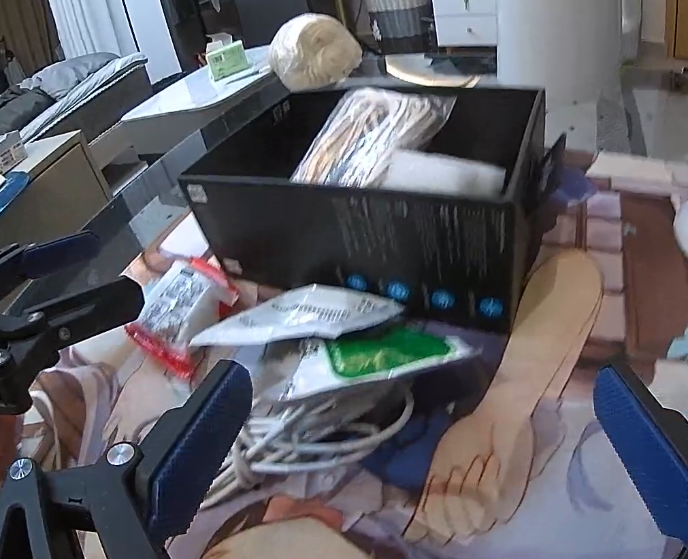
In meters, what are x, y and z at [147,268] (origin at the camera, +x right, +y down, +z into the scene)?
(-0.150, -0.006, 0.292)

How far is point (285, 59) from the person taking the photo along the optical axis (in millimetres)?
488

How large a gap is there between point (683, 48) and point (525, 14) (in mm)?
2206

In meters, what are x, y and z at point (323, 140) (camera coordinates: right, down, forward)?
(-0.013, -0.075, 0.220)

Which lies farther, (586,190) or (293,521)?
(586,190)

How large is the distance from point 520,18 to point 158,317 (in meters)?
0.400

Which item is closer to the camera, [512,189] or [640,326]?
[512,189]

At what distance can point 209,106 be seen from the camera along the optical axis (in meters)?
0.952

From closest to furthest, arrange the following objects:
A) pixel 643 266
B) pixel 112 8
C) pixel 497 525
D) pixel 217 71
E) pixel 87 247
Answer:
1. pixel 497 525
2. pixel 643 266
3. pixel 87 247
4. pixel 217 71
5. pixel 112 8

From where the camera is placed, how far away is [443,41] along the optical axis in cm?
178.0

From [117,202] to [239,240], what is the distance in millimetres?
294

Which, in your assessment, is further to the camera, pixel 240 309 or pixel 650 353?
pixel 240 309

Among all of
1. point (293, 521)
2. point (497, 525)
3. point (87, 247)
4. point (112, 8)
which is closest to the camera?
point (497, 525)

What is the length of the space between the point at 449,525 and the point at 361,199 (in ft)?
0.410

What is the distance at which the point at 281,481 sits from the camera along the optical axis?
155 millimetres

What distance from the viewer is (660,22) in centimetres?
141.6

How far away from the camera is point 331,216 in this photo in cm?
17.1

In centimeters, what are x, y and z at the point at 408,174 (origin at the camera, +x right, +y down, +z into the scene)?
(2.8, -4.6, 17.9)

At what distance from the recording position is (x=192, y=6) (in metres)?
2.300

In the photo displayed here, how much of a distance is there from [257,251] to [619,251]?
19.5 cm

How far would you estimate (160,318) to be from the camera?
21.0cm

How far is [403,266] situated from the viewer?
173 millimetres
